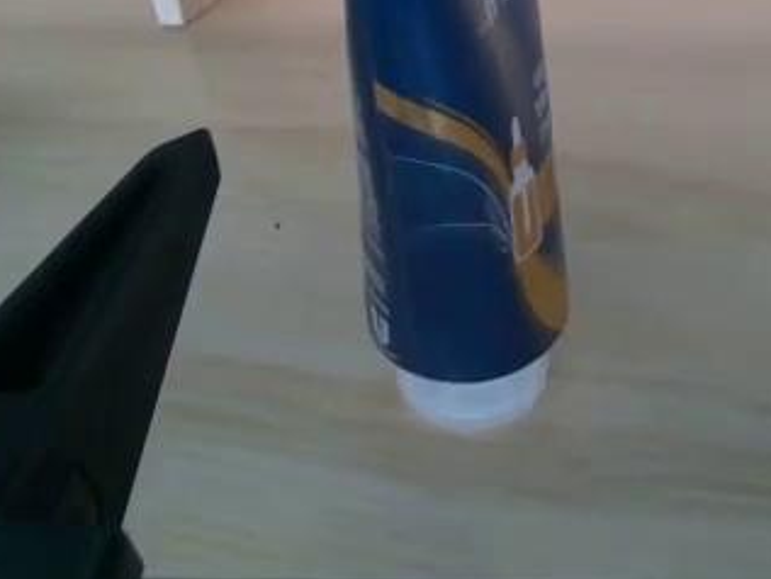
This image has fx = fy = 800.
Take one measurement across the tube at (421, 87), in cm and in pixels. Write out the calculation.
Real size ≈ 4.2 cm
Edge pixels: (352, 92), (549, 78)
Apparent size = sqrt((549 - 352)^2 + (92 - 78)^2) = 197 px
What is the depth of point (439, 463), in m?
0.206
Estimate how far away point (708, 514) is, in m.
0.192
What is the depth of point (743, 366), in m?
0.229
